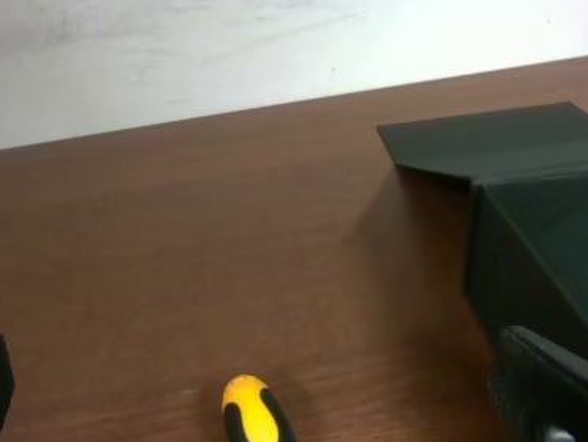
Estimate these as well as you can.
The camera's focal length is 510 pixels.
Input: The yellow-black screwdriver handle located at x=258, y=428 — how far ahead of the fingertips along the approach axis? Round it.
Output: about 0.09m
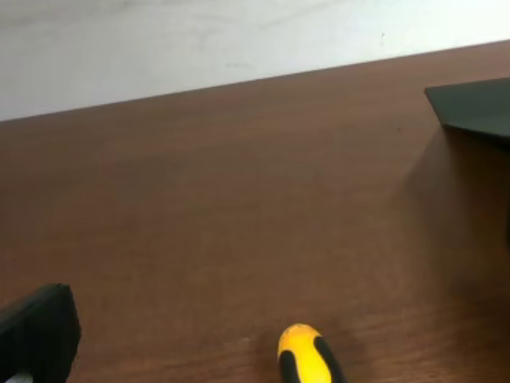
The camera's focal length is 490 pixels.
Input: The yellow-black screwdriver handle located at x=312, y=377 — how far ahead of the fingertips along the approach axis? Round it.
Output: about 0.09m
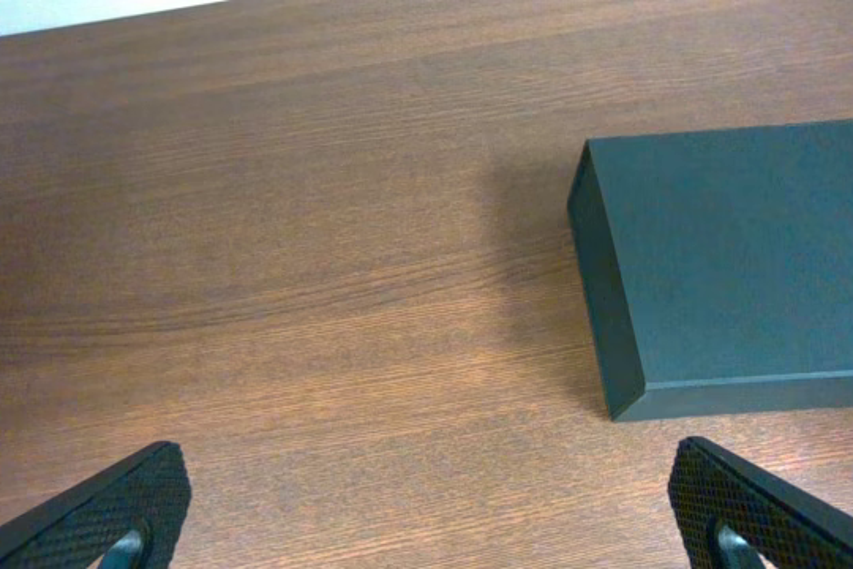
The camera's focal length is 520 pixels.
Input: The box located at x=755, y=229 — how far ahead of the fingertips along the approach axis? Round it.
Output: about 0.24m
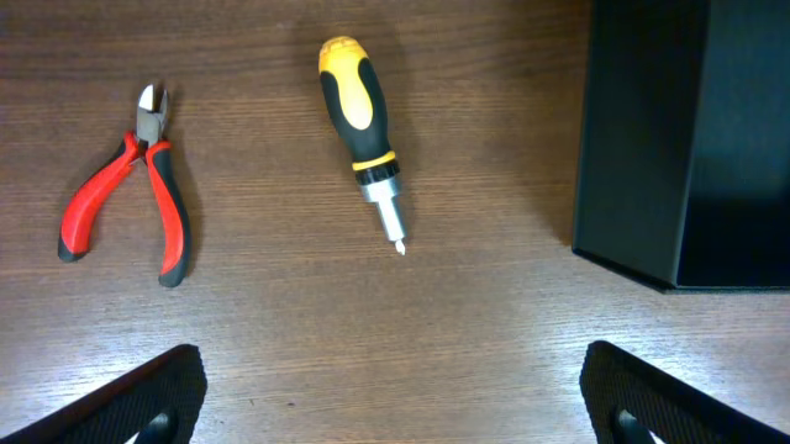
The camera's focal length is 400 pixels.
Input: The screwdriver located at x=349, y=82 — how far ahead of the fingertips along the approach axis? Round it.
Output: about 0.14m
